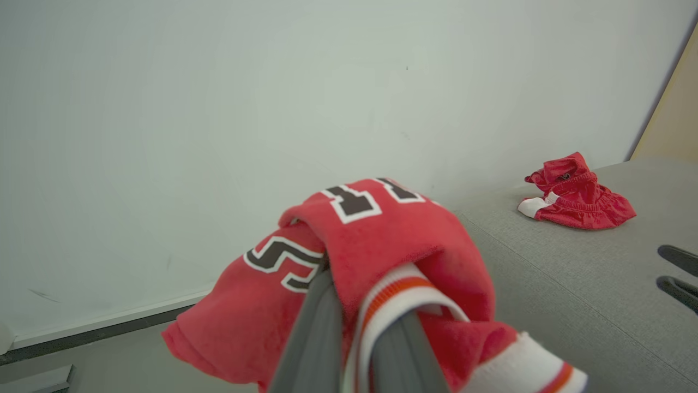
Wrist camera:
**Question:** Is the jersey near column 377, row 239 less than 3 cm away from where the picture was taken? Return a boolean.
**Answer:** False

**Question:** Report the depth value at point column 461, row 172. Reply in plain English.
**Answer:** It's roughly 88.7 cm from the lens.

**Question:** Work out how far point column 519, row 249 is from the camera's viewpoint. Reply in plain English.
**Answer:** That's 48.6 cm.

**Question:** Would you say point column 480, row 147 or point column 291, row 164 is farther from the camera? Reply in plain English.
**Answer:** My answer is point column 480, row 147.

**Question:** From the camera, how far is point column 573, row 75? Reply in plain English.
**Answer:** The depth is 86.4 cm.

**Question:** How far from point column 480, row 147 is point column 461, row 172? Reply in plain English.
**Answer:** About 9.9 cm apart.

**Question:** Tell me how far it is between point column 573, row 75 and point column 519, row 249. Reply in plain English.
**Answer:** It's about 78.2 cm.

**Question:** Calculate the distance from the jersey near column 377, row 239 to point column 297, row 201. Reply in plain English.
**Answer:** Close to 62.7 cm.

